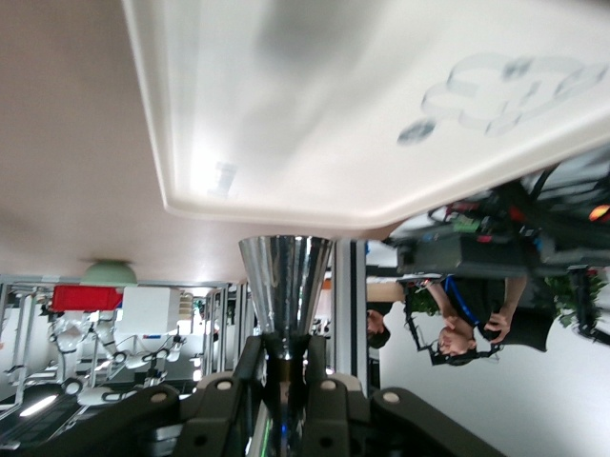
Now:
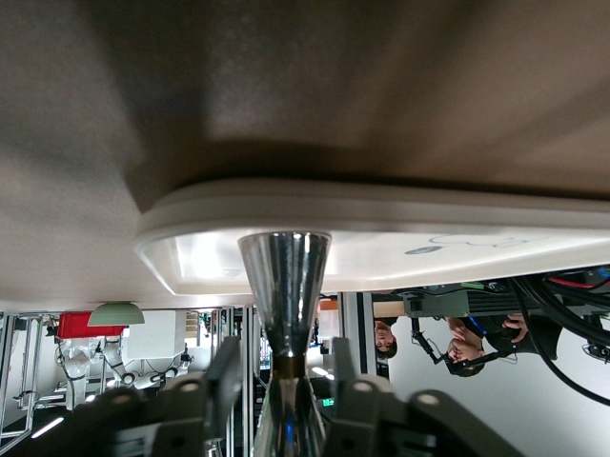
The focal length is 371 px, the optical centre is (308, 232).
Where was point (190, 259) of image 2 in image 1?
[182, 127]
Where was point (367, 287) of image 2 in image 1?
[360, 223]
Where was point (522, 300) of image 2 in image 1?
[514, 235]
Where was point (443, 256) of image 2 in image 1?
[436, 156]
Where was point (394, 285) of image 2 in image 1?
[387, 218]
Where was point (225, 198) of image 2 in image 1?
out of view
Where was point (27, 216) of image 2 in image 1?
out of view
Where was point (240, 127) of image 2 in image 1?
out of view
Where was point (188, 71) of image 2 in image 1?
out of view
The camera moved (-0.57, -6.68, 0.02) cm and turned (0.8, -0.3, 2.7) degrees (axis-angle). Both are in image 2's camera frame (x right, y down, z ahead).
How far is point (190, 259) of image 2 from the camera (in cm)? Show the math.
Match in image 1: (182, 127)
Lens distortion: small
Without the rotation = (182, 127) rotated by (-0.8, 0.3, -2.7) degrees = (180, 139)
Shift in y = 139 - 259 = -120 px
Pixels from centre = 139 - 232 = -93 px
Depth = (focal length * move down - pixels from centre * move ahead) / shift = (371 * (-6.68) - (-93) * 0.02) / (-120) = (-2478.28 - (-1.86)) / (-120) = -2476.42 / (-120) = 20.6 cm
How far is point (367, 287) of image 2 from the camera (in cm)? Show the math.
Match in image 1: (360, 223)
Lens distortion: small
Without the rotation = (360, 223) rotated by (-0.8, 0.3, -2.7) degrees = (362, 226)
Shift in y = 226 - 287 = -61 px
Pixels from centre = 226 - 232 = -6 px
Depth = (focal length * move down - pixels from centre * move ahead) / shift = (371 * (-6.68) - (-6) * 0.02) / (-61) = (-2478.28 - (-0.12)) / (-61) = -2478.16 / (-61) = 40.6 cm
